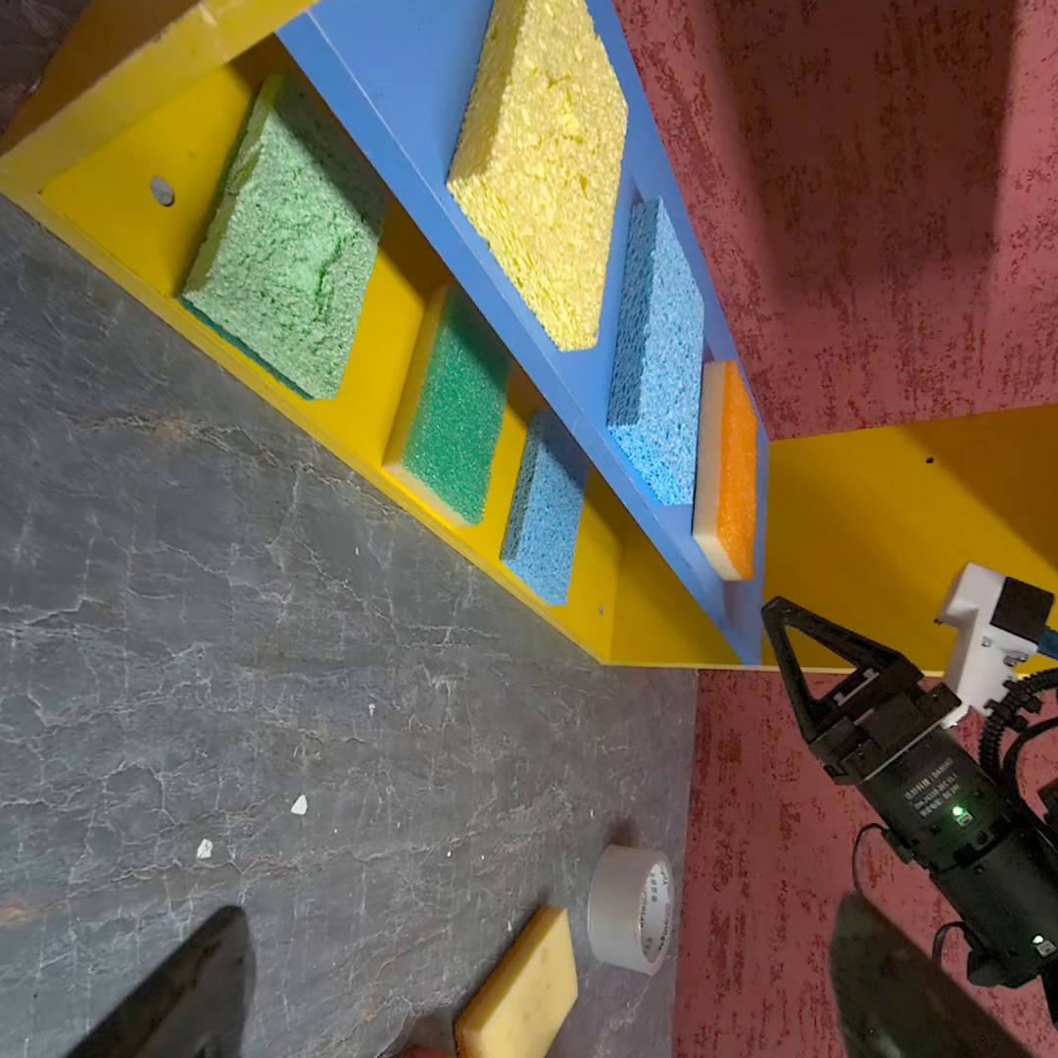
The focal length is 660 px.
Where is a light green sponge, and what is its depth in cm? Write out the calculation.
Pixel: (291, 239)
Edges: (217, 206), (372, 265)
Span in the image = √((372 − 217)² + (265 − 206)²) = 166 px
Physical span ≈ 7.4 cm
Depth = focal length × physical span / span in the image = 660 × 7.4 / 166 = 29.4 cm
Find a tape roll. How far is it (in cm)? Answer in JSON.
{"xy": [631, 892], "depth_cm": 56.1}
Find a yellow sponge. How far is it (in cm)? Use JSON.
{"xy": [533, 182], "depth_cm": 21.2}
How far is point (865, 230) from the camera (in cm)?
56.6
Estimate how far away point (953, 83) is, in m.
0.454
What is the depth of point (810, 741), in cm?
36.2
